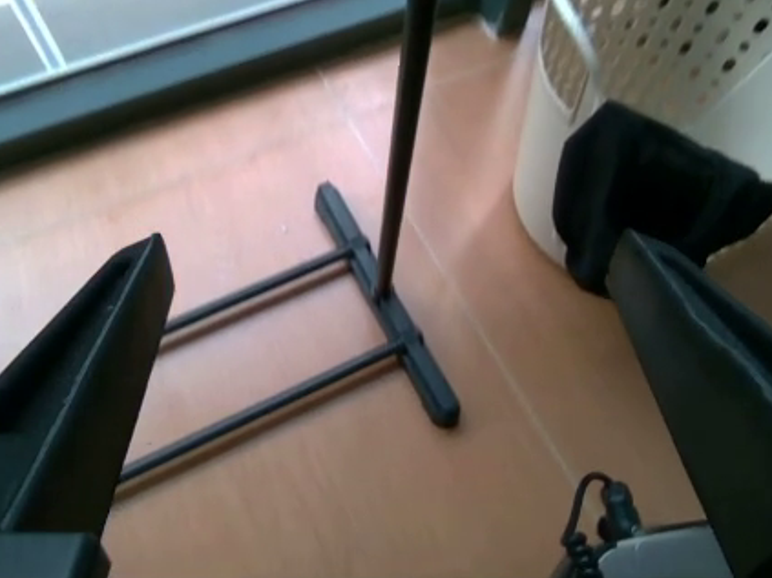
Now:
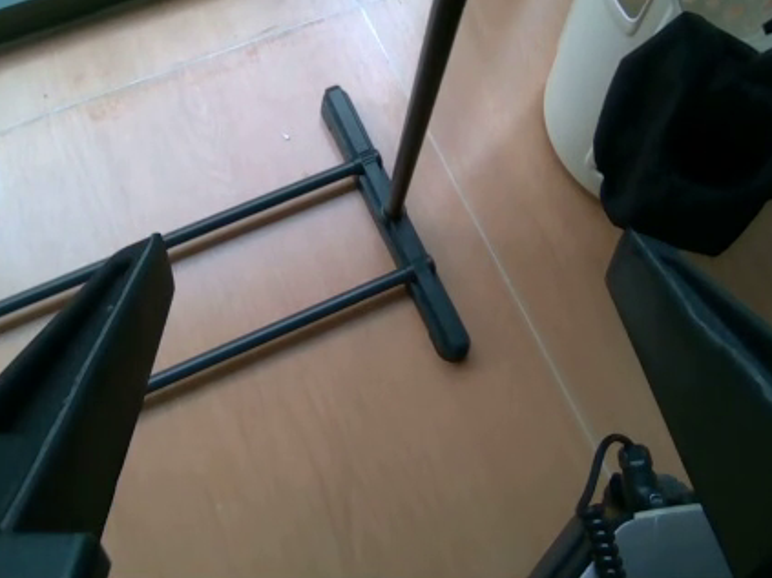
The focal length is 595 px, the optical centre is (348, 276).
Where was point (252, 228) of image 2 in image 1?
[254, 312]
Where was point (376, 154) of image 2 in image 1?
[365, 240]
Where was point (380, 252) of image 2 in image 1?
[372, 328]
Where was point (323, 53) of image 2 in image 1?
[315, 156]
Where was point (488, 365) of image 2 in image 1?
[478, 428]
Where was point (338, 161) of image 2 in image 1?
[331, 247]
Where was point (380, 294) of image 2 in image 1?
[373, 365]
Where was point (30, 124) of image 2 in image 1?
[53, 227]
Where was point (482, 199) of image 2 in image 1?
[463, 277]
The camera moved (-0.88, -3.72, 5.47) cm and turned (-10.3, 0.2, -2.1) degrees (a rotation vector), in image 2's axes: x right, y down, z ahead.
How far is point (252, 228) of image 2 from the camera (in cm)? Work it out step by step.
Match in image 1: (254, 312)
Lens distortion: small
Without the rotation = (254, 312) rotated by (10.3, -0.2, 2.1) degrees = (252, 201)
Disparity in y = 201 - 228 = -27 px
Pixels from centre = 201 - 276 = -75 px
Depth = (focal length * move down - pixels from centre * move ahead) / disparity = (595 * (-3.72) - (-75) * 5.47) / (-27) = (-2213.4 - (-410.25)) / (-27) = -1803.15 / (-27) = 66.8 cm
